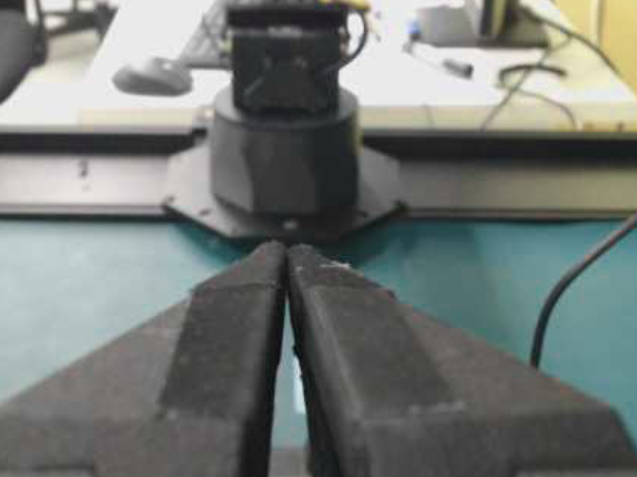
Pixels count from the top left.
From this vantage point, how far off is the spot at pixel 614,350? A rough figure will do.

65 centimetres

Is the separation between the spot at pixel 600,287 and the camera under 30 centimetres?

No

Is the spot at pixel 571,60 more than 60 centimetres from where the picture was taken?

Yes

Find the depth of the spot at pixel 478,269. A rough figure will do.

71 centimetres

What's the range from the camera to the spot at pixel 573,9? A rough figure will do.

193 centimetres

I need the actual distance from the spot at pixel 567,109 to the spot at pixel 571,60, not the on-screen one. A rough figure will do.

19 centimetres

